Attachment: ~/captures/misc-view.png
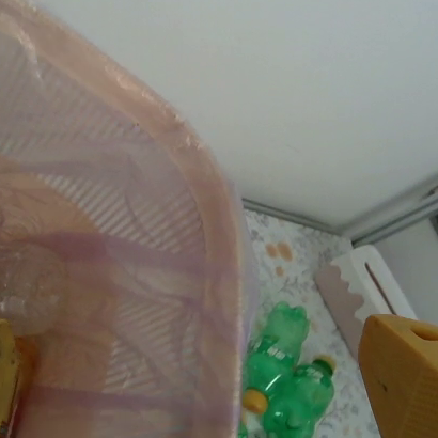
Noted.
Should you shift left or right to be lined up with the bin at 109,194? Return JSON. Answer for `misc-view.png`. {"value": "left"}
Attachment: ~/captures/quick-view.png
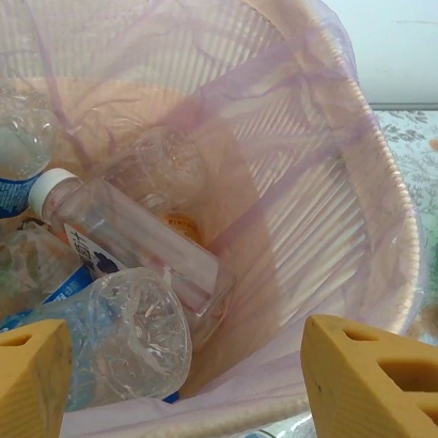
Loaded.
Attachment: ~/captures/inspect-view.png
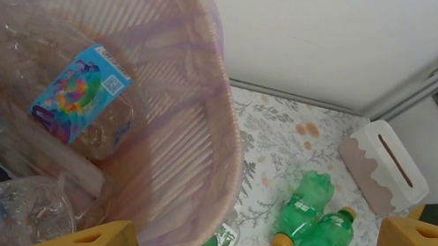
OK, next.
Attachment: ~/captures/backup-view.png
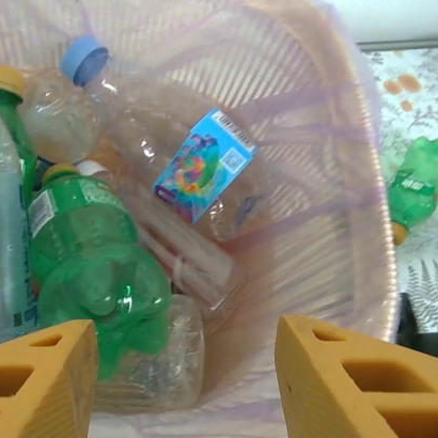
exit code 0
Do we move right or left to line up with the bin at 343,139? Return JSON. {"value": "right"}
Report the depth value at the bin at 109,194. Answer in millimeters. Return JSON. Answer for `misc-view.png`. {"value_mm": 244}
